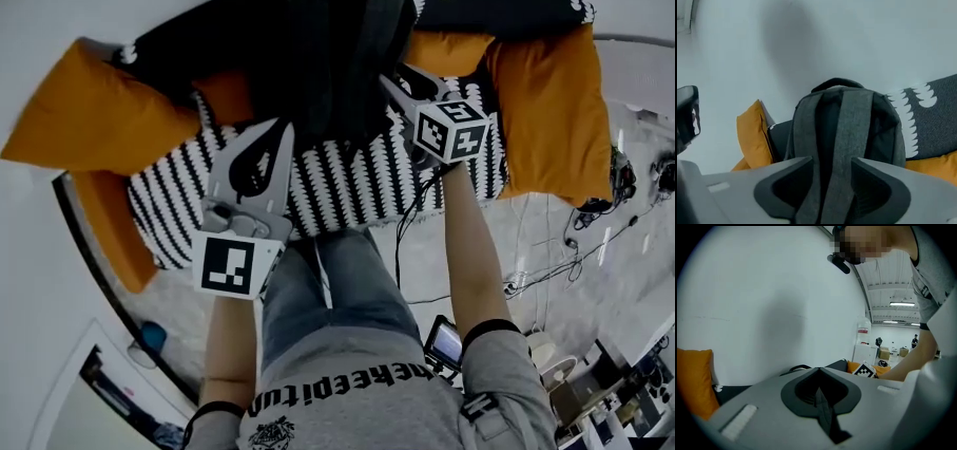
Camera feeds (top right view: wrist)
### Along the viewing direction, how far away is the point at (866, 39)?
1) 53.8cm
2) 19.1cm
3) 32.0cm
2

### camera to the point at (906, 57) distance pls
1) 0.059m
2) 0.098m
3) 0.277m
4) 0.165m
4

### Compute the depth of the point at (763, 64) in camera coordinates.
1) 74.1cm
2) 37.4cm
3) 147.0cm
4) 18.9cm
2

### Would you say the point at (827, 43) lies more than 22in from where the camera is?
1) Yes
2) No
2

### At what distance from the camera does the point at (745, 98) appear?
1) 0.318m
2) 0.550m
2

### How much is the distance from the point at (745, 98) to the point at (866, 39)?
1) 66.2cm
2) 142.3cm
1

